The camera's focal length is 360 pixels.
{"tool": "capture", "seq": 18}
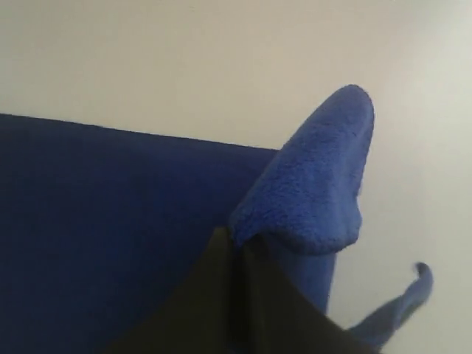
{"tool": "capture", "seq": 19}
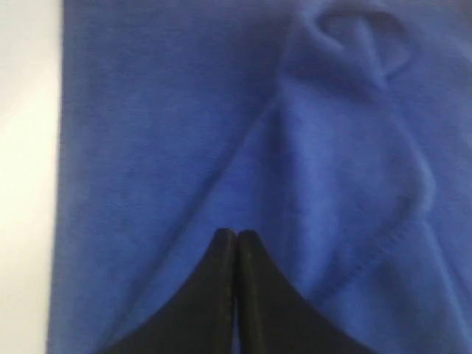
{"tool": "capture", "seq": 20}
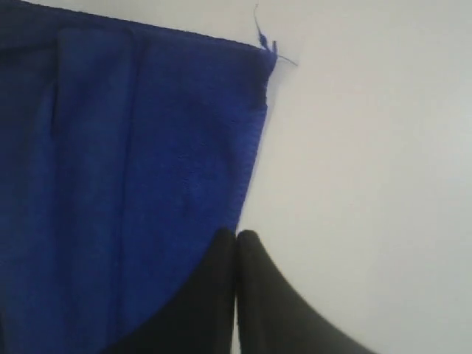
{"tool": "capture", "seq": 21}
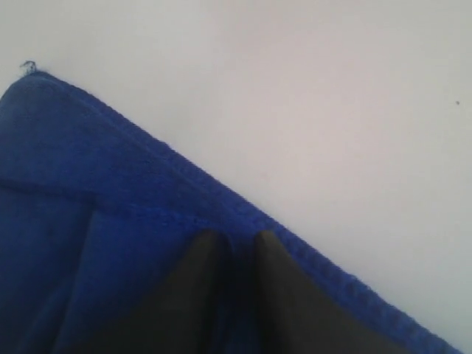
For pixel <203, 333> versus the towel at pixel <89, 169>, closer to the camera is pixel <203, 333>.
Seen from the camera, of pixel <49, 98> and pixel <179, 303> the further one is pixel <49, 98>.
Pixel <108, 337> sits 6.2cm from the camera.
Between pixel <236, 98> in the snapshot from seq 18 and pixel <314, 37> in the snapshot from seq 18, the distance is 9.4cm.
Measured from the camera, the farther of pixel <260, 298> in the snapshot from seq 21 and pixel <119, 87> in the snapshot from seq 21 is pixel <119, 87> in the snapshot from seq 21.
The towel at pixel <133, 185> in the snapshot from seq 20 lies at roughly 24.3cm from the camera.
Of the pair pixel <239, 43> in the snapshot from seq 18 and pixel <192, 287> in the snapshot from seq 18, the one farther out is pixel <239, 43> in the snapshot from seq 18.
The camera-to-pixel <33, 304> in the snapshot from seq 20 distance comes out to 22.5cm.
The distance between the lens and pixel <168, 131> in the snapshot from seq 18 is 31.6cm.
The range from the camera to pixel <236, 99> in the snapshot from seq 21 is 16.1cm.
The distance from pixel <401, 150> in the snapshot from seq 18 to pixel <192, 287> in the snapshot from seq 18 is 27.3cm.
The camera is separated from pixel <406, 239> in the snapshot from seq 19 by 21.6cm.
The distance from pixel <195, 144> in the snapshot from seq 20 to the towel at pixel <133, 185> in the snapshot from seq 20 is 5.0cm.
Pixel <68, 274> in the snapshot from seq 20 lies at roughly 22.9cm from the camera.
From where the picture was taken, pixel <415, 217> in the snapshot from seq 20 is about 21.2cm away.
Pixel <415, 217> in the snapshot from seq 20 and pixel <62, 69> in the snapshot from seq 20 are 26.8cm apart.
